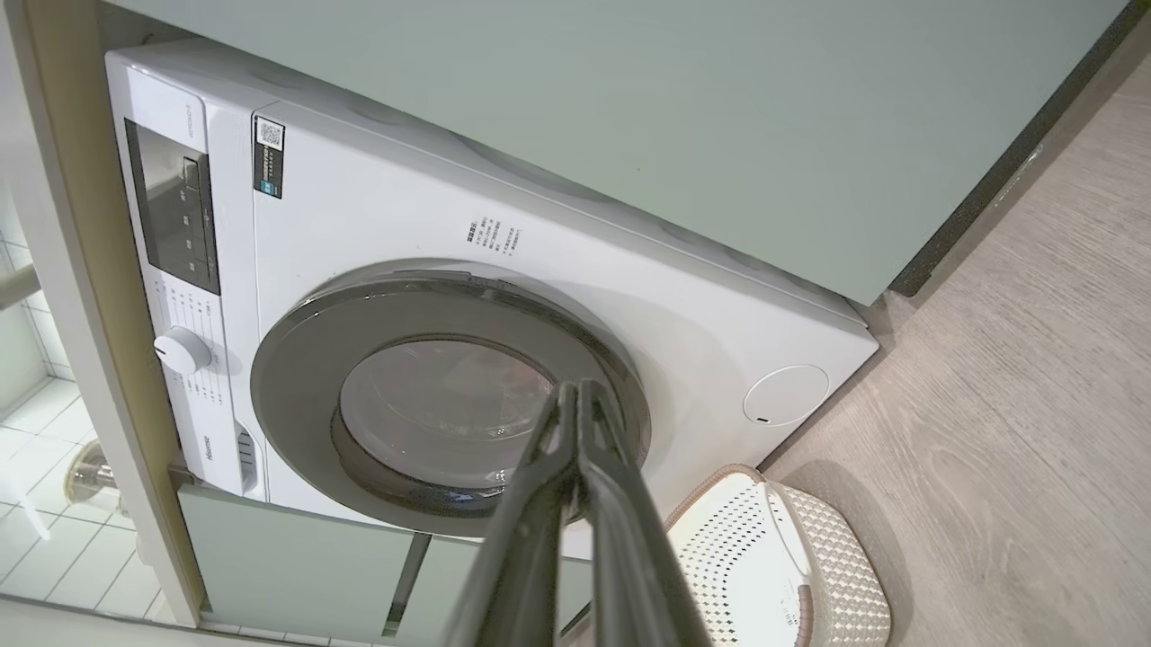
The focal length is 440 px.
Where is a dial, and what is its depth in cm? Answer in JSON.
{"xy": [182, 349], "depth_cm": 49.5}
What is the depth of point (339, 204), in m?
0.41
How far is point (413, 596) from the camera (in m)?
0.89
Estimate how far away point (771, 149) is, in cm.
39.0
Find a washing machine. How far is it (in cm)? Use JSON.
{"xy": [393, 279], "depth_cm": 42.2}
